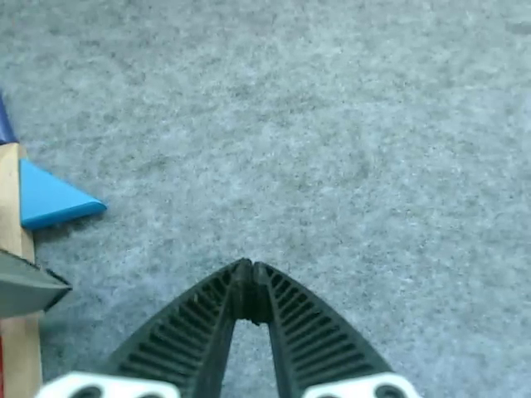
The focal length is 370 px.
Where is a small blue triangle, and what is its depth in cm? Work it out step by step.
Position in the image: (51, 202)
Opposite edges: (38, 227), (64, 182)
Size in the image = sqrt((64 - 38)^2 + (227 - 182)^2) = 52 px
Physical size ≈ 2.2 cm
Distance = focal length * physical size / size in the image = 370 * 2.2 / 52 = 15.7 cm
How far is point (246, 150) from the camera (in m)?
0.178
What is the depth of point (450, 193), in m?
0.168
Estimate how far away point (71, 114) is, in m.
0.187
